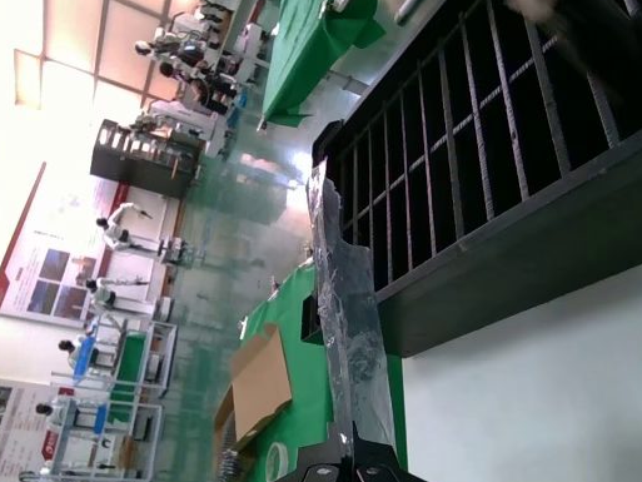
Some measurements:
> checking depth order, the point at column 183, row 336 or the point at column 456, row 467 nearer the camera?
The point at column 456, row 467
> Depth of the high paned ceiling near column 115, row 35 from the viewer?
7.19 meters
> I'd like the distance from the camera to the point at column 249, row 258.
4.50 meters
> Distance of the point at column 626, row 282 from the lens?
0.44 meters
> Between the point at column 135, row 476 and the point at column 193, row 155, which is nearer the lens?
The point at column 135, row 476
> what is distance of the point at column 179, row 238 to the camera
7.96 meters
